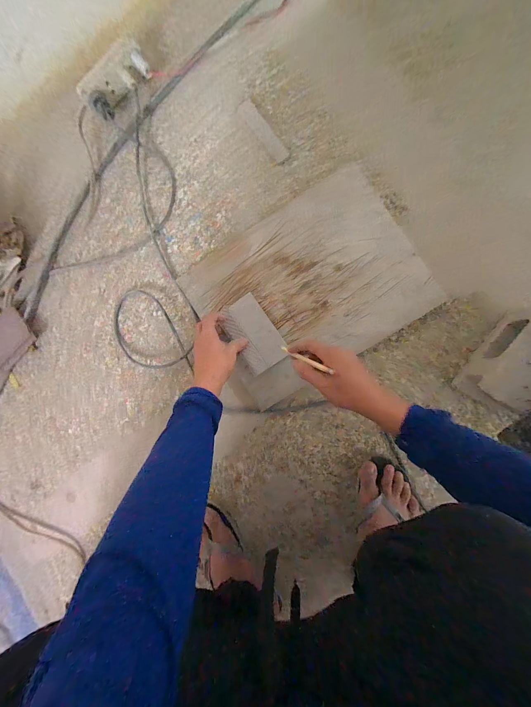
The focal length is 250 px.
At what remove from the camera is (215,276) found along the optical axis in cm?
52.9

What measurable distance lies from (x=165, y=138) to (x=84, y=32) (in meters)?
0.249

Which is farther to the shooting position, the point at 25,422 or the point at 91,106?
the point at 25,422

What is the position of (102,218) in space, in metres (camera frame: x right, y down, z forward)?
(-0.371, -0.308, 0.579)

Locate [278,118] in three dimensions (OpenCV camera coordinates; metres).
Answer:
(0.026, -0.489, 0.529)

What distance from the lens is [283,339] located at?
51.2 cm

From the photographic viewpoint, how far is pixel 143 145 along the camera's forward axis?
0.563 meters

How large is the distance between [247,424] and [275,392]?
91mm

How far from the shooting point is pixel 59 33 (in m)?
0.509

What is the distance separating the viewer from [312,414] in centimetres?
53.6

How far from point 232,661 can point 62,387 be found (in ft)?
2.028

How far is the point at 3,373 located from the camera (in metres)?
0.614

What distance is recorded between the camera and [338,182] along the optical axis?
20.05 inches

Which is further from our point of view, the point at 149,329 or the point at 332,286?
the point at 149,329

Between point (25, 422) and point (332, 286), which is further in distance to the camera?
point (25, 422)

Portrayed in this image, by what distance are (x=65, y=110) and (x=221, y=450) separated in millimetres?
824

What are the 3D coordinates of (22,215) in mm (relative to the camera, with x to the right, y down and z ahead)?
(-573, -325, 600)

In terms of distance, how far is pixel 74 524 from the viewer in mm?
578

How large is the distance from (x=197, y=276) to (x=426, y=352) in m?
0.492

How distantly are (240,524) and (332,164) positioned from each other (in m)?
0.775

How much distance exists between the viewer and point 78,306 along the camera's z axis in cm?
59.1
